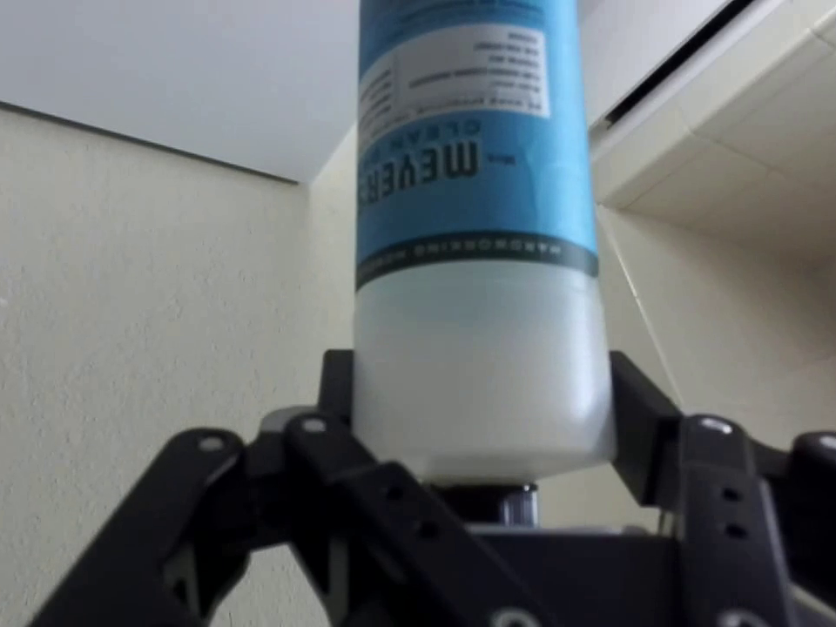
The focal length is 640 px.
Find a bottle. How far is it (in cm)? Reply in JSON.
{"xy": [481, 394], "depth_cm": 13.2}
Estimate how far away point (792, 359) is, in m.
0.987
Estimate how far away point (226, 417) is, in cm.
45.9
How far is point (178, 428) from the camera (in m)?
0.438
